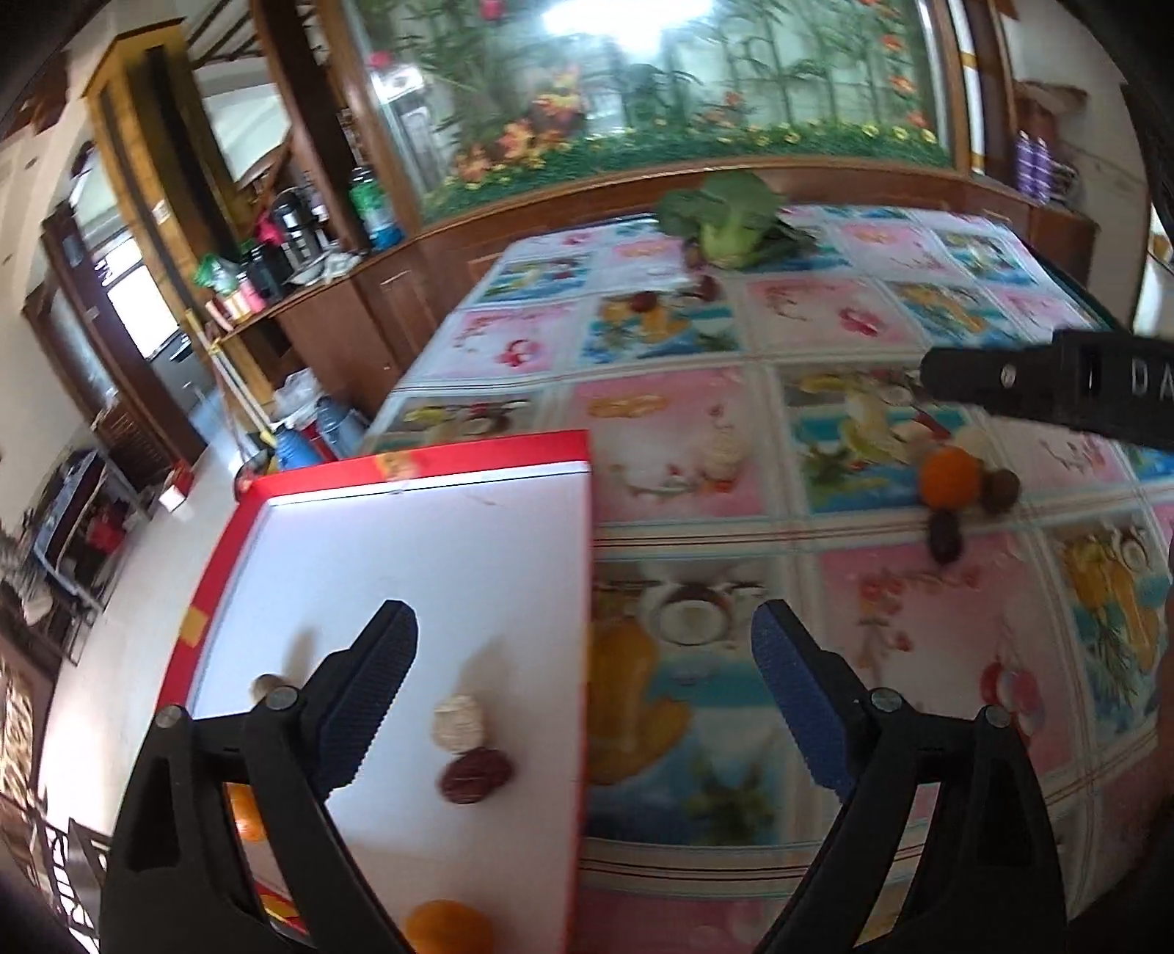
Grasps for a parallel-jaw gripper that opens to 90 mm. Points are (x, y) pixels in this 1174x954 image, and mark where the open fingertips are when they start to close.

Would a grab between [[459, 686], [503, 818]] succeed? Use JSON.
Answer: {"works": true}

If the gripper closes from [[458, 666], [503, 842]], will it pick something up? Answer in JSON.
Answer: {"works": true}

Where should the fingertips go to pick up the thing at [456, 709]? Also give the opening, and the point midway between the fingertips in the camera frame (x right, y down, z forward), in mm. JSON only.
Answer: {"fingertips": [[420, 765], [535, 734]], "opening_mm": 52, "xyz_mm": [-43, 106, 153]}

